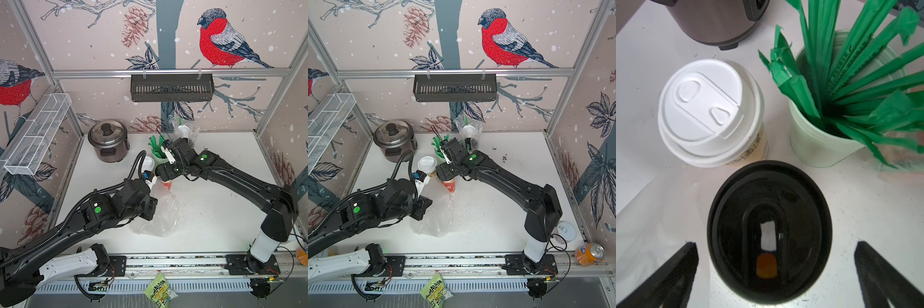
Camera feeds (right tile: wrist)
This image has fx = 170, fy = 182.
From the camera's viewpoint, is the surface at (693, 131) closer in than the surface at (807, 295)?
Yes
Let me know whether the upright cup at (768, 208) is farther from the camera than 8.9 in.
No
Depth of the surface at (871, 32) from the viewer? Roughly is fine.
~6 in
